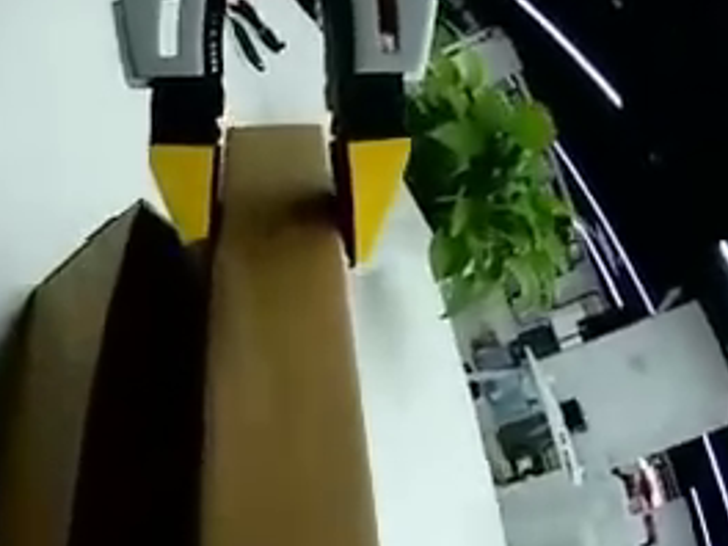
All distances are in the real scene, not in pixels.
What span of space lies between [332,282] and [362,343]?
540 mm

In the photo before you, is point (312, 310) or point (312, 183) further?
point (312, 183)

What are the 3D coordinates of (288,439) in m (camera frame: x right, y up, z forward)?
(-0.018, -0.040, 0.134)

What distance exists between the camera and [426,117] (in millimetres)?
705

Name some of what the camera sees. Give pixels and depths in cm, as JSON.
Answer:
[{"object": "green plant", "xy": [483, 172], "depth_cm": 68.9}]

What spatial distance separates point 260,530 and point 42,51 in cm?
44.0

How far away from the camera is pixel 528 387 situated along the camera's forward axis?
3855 mm

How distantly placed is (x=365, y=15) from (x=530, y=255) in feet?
1.894

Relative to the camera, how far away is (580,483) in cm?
108.9

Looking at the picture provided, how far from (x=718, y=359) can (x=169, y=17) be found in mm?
6118

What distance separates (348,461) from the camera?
0.132 metres

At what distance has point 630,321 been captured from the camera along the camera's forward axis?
18.197 ft

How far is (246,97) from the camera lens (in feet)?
2.480

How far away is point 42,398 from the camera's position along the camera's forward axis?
0.657 ft

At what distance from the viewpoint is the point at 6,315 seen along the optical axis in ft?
0.845

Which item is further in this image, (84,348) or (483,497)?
(483,497)

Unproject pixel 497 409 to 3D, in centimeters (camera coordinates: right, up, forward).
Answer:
(92.3, -88.8, 381.9)

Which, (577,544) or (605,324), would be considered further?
(605,324)
